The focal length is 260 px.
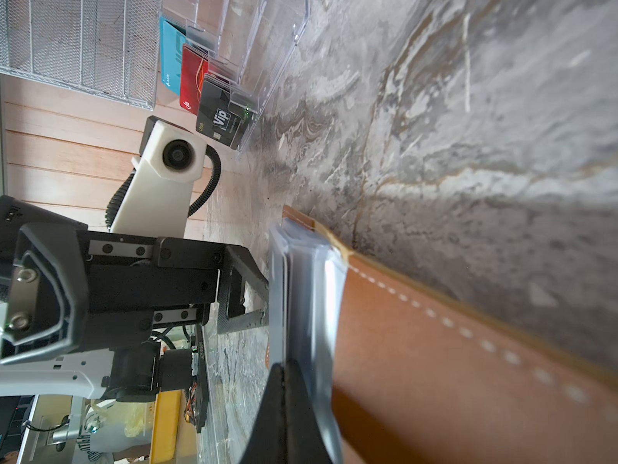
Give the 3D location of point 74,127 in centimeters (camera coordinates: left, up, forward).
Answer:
(52.6, 22.0, 52.6)

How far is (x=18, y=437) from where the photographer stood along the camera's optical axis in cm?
63.5

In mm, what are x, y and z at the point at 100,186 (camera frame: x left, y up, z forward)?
(507, 103, 579)

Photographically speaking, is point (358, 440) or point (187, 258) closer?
point (358, 440)

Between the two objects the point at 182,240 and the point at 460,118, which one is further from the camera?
the point at 182,240

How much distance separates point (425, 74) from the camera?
0.086 m

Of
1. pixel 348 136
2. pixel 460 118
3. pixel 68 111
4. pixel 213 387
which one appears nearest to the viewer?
pixel 460 118

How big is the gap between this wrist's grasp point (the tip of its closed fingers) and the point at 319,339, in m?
0.019

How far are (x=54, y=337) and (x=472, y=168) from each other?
0.158 metres

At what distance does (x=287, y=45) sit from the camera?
0.192 m

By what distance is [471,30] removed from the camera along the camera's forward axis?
74 millimetres

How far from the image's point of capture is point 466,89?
0.244ft

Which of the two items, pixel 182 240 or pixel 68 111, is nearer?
pixel 182 240

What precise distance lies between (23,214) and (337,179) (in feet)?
0.759

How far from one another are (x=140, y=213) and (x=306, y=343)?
150 millimetres

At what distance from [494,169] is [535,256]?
0.81 inches

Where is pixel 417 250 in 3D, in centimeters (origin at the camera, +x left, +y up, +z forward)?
(-3.3, -0.5, 8.4)

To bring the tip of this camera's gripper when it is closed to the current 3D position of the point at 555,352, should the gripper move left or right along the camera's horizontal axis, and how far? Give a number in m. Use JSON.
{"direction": "right", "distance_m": 0.057}

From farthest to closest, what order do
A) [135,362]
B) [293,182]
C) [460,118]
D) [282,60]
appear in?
[135,362]
[282,60]
[293,182]
[460,118]

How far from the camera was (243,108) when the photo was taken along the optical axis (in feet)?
0.844

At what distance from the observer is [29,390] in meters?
0.304

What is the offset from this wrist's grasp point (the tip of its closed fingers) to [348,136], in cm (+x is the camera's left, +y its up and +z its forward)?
(-2.8, 9.0, 2.5)

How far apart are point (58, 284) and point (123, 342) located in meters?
0.076

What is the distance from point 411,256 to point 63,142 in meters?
0.755

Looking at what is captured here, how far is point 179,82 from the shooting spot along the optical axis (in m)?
0.270

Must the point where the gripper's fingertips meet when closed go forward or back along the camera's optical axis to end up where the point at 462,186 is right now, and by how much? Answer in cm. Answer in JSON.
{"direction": "back", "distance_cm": 2.1}

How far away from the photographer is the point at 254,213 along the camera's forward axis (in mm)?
242
